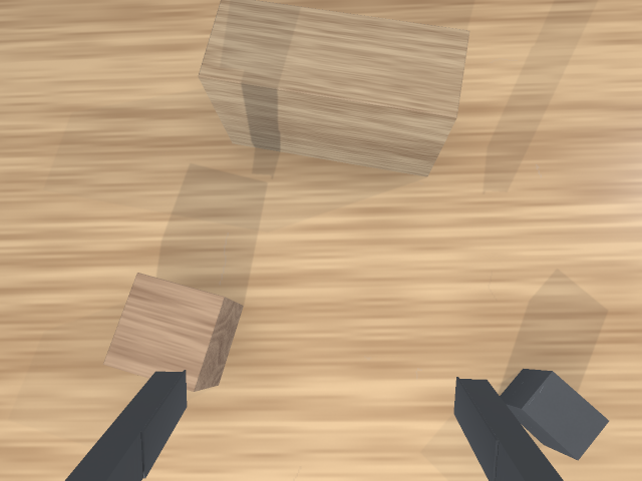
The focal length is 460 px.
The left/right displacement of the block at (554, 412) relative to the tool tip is 10 cm to the right.
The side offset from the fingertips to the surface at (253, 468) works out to 3 cm to the left.
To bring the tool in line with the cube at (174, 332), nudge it left.
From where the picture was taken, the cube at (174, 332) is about 20 cm away.
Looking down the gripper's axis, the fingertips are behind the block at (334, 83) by 5 cm.
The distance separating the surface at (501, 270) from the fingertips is 13 cm.
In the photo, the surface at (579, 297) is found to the right of the gripper.
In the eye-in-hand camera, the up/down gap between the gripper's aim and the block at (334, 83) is 11 cm up.
